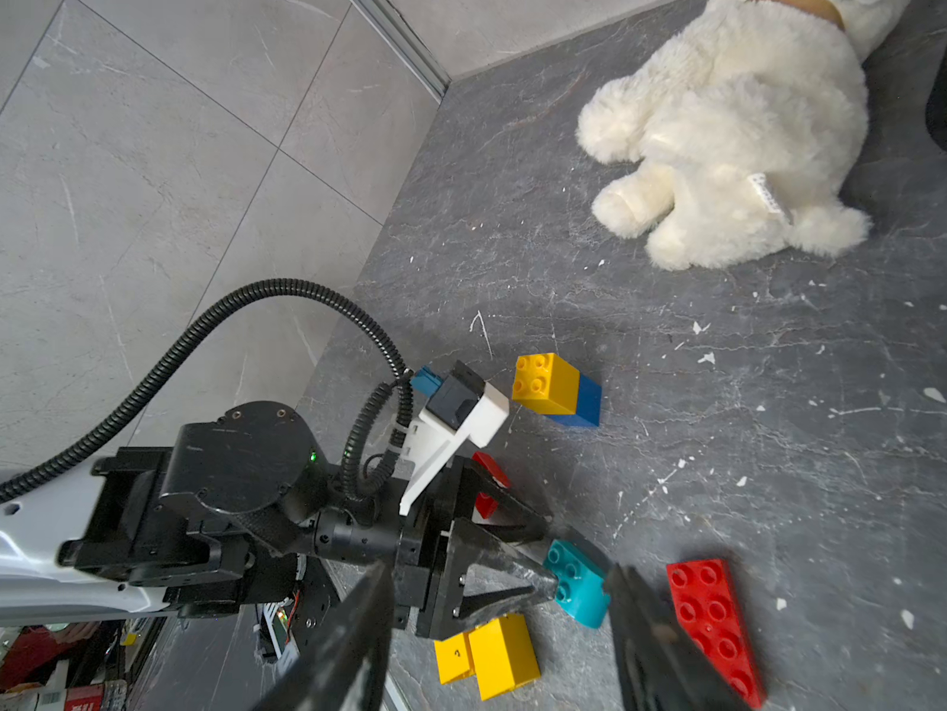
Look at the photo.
Work out how much the end effector should move sideways and vertically to point at the blue brick seen at [580, 596].
1. 48 mm right and 164 mm up
2. 48 mm left and 164 mm down
3. 48 mm left and 164 mm up
4. 48 mm right and 164 mm down

4

How far is the red lego brick seen at [702, 591] from my fingertips?
1. 188 mm
2. 96 mm
3. 49 mm

1

Is the yellow brick seen at [544, 388] leftwards compared to the claw?
1. Yes
2. No

2

